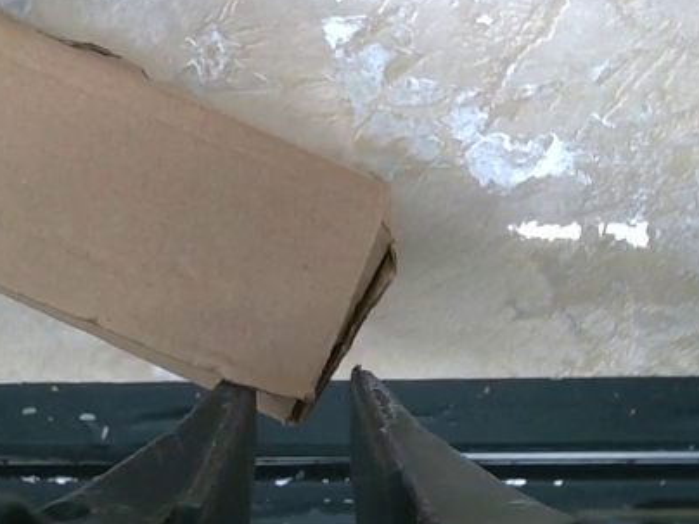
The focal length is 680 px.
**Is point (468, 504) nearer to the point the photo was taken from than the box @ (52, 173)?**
Yes.

